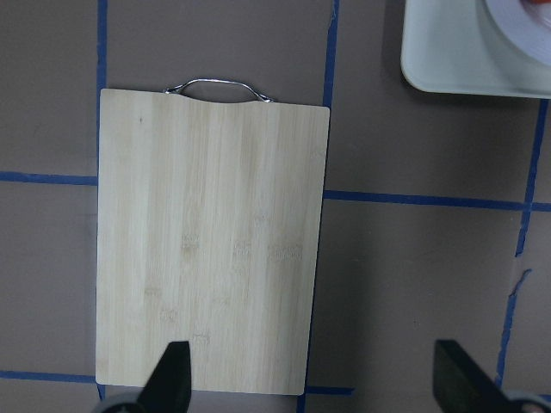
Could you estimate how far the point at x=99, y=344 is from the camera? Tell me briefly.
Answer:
I'd estimate 45.4 cm.
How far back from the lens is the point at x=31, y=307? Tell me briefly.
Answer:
Roughly 45.6 cm from the viewpoint.
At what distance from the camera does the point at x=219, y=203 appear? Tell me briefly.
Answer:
43.5 cm.
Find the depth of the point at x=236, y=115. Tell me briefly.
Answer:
Maybe 42.4 cm.
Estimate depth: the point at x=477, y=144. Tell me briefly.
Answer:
I'd say 44.1 cm.
